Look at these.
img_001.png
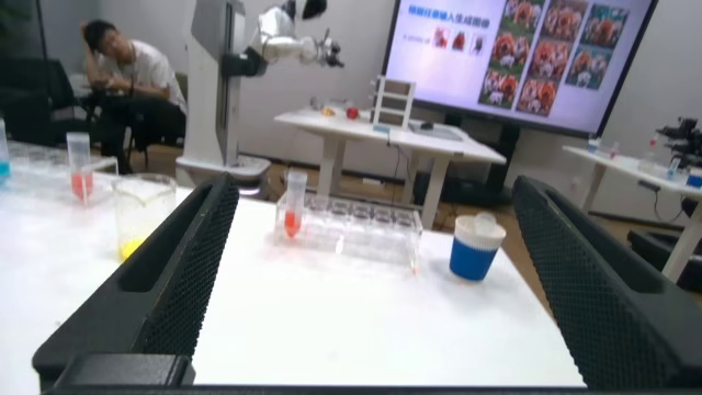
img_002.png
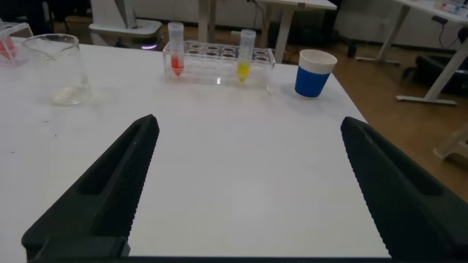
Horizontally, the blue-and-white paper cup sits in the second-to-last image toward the right.
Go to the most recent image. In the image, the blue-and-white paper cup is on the right.
